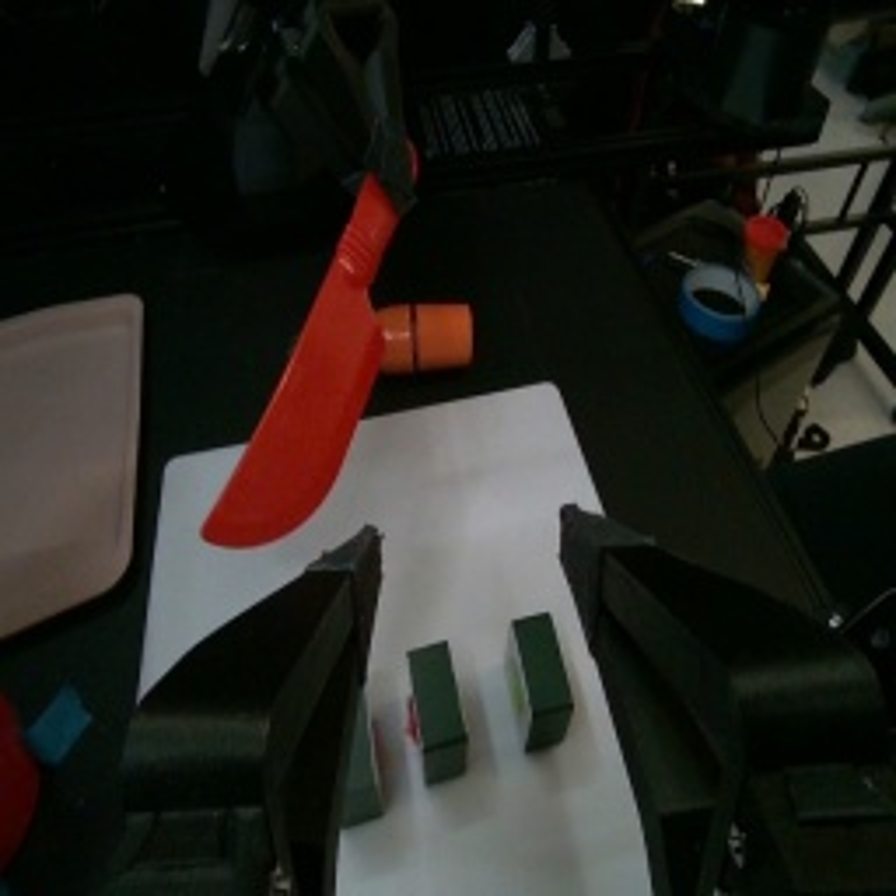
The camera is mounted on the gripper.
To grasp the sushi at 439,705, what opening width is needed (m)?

0.020 m.

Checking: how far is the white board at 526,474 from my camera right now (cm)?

32.6 cm.

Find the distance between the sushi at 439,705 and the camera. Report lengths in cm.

22.8 cm.

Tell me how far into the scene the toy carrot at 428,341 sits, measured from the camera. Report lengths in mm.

348 mm.

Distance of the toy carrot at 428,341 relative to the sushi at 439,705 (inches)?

7.1 in.

